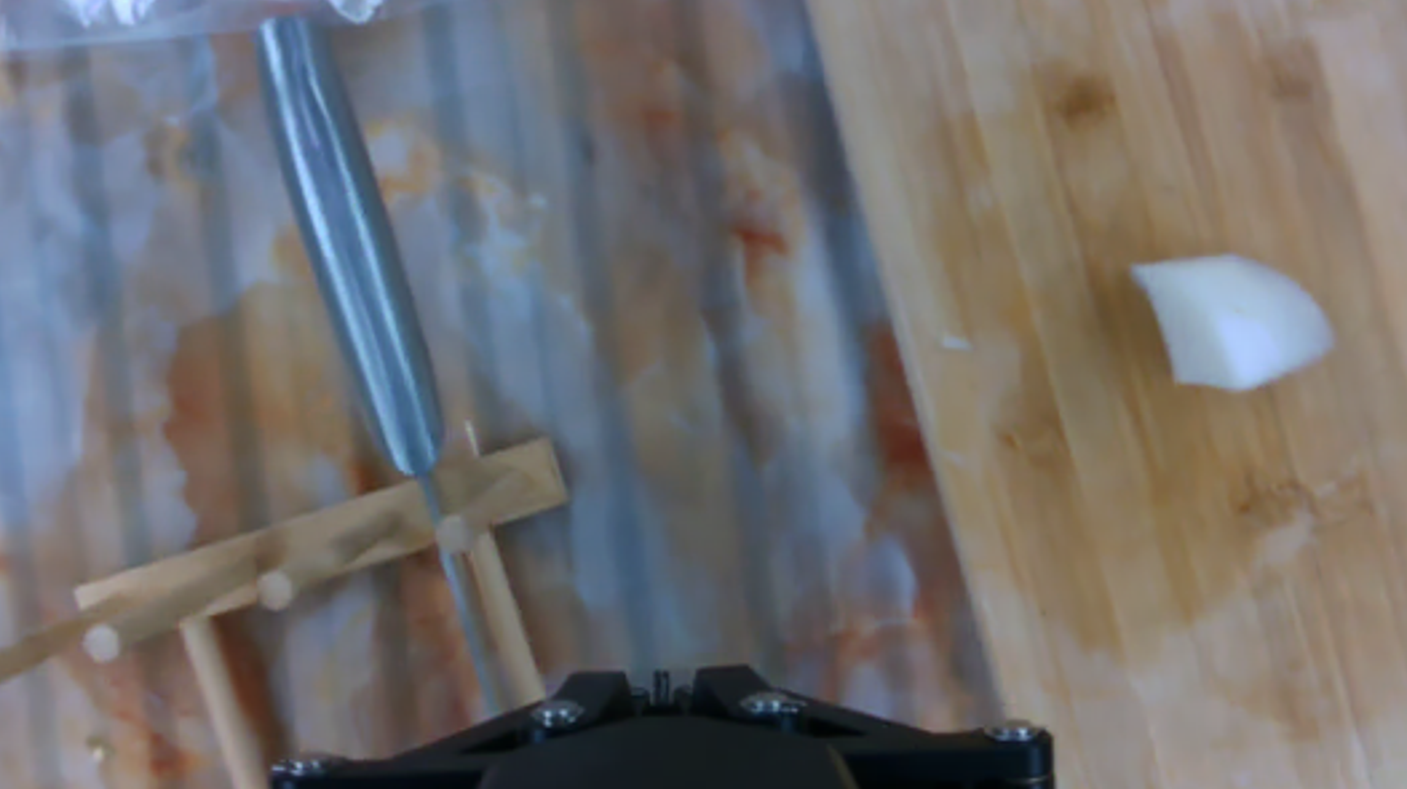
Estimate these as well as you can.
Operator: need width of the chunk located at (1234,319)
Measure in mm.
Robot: 39mm
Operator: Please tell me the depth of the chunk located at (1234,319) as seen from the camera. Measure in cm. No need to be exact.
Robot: 31cm
